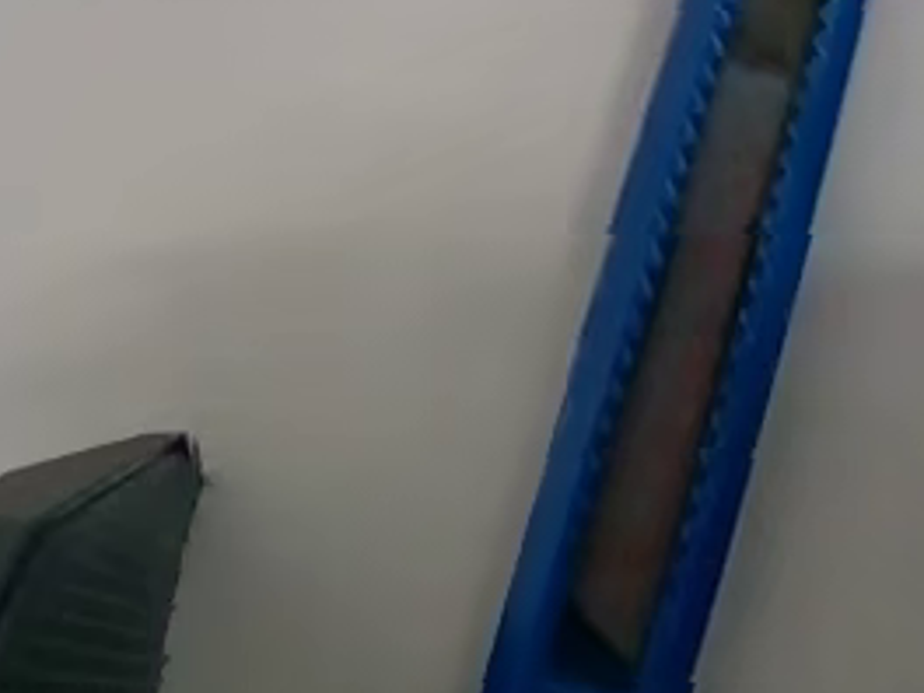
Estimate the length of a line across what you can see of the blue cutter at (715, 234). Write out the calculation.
Actual size ≈ 1.4 cm
Opposite edges: (616, 207), (802, 258)
Apparent size = √((802 − 616)² + (258 − 207)²) = 193 px
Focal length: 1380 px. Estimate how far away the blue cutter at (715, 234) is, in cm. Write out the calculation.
Depth = focal length × actual size ÷ apparent size = 1380 × 1.4 ÷ 193 = 10.0 cm
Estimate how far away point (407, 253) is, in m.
0.105
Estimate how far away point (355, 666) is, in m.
0.099
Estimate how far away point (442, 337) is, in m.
0.104
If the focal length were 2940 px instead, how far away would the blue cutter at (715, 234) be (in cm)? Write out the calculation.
Depth = focal length × actual size ÷ apparent size = 2940 × 1.4 ÷ 193 = 21.3 cm
